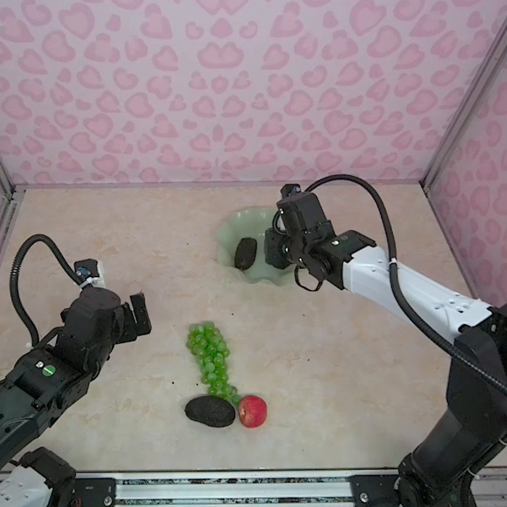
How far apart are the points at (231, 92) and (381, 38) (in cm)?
34.2
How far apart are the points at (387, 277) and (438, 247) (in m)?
0.646
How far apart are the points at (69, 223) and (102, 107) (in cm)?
31.3
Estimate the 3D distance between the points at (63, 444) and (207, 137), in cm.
77.1
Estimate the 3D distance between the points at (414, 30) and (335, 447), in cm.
85.7
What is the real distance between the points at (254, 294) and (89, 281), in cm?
46.2
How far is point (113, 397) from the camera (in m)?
0.870
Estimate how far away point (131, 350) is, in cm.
93.2
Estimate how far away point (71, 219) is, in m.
1.174
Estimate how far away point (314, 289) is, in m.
0.751
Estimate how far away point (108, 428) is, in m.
0.838
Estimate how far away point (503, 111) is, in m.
0.975
